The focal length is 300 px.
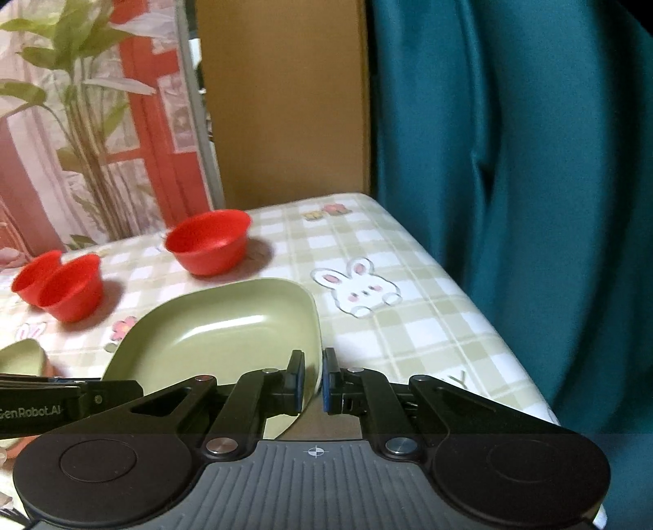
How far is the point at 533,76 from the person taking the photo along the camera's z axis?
0.536 feet

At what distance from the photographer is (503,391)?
0.210m

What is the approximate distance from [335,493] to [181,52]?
0.576 metres

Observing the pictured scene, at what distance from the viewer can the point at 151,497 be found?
3.7cm

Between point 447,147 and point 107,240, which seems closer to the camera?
point 447,147

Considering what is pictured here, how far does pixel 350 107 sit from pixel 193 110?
11.00 inches

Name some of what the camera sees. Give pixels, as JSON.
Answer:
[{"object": "plate", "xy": [229, 330]}]

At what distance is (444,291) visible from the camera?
0.318 m

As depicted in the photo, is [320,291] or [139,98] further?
[139,98]

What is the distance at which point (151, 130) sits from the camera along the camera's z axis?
1.446 ft

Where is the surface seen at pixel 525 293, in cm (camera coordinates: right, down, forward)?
(19.9, 0.9, 23.2)

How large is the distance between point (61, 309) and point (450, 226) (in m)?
0.576

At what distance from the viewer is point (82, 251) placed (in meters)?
0.501

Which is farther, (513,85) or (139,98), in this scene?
(139,98)

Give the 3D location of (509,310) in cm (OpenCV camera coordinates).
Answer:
(20.3, 2.6, 26.3)

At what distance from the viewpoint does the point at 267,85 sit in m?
0.449

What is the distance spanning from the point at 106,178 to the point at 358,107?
0.499m

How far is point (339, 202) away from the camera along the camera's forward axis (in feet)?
1.731
